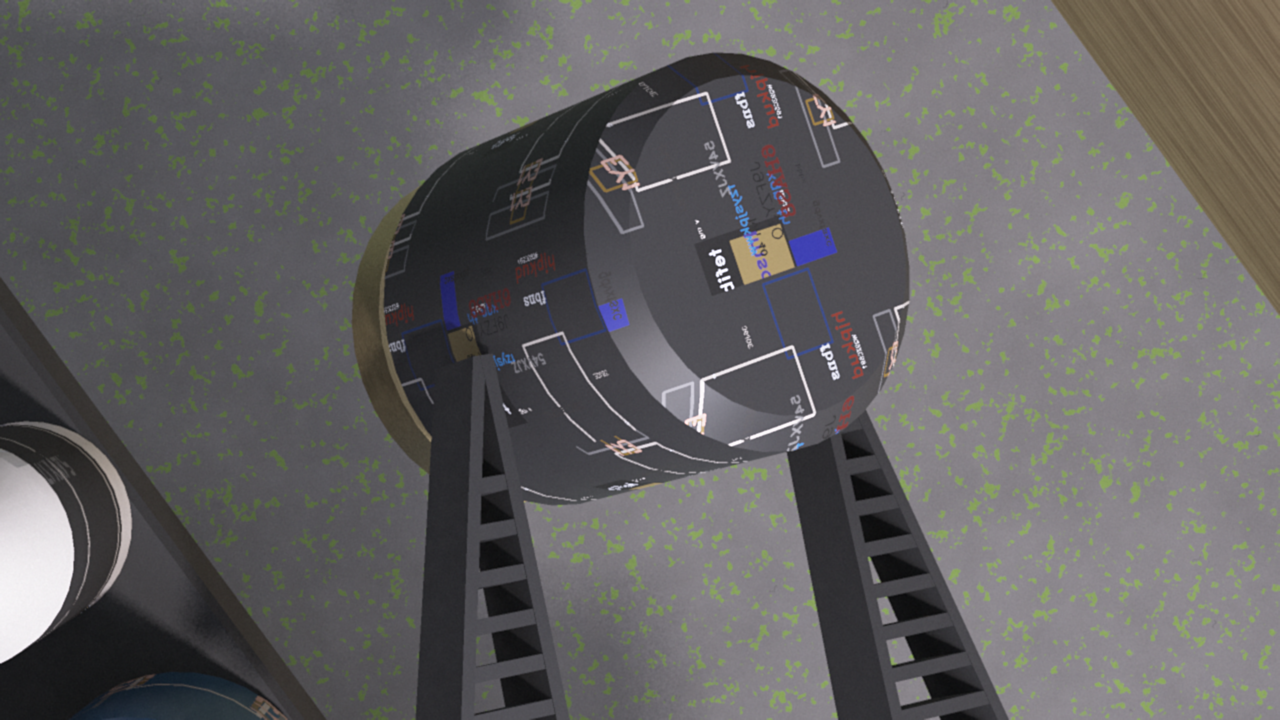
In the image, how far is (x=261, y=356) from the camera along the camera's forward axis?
4.725 ft

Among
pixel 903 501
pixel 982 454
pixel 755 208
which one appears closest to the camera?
pixel 755 208

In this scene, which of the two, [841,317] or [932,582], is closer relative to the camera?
[841,317]

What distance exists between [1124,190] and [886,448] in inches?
5.90

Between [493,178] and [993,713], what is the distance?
0.157 meters

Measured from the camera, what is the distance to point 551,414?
2.131 feet

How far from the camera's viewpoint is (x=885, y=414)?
56.73 inches

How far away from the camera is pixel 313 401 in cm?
144.1

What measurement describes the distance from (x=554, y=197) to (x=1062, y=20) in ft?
2.735

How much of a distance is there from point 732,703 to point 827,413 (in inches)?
32.06

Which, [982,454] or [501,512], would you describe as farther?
[982,454]

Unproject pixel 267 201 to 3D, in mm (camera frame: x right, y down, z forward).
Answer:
(-159, -68, 1438)

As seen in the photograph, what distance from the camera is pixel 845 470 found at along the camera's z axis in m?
0.695

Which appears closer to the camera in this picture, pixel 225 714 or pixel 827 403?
pixel 827 403

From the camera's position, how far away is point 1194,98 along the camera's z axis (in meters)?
1.281

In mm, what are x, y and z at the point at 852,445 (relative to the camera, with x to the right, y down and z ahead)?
(44, 18, 704)

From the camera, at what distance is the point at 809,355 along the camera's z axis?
0.641 m

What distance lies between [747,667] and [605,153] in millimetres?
837

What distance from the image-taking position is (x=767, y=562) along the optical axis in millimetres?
1443

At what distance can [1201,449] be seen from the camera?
1441 millimetres

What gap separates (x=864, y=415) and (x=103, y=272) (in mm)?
790

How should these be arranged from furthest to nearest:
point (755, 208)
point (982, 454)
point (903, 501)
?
point (982, 454), point (903, 501), point (755, 208)

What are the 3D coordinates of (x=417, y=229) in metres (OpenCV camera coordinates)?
(-0.045, -0.026, 0.676)
